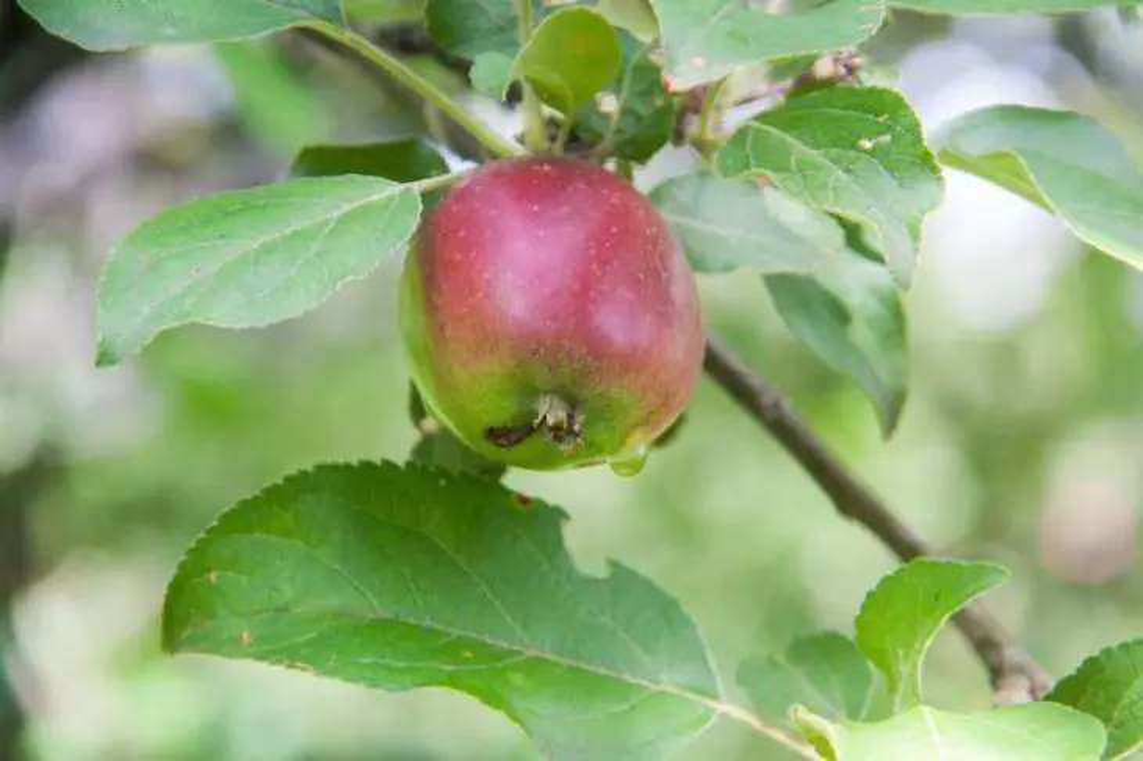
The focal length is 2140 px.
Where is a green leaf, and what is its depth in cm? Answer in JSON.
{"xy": [248, 257], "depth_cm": 39.7}
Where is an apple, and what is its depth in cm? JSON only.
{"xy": [550, 313], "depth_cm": 39.6}
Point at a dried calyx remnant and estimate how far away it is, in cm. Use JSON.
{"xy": [547, 423], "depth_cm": 40.2}
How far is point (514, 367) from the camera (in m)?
0.398
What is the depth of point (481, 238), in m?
0.404
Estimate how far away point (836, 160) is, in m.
0.407
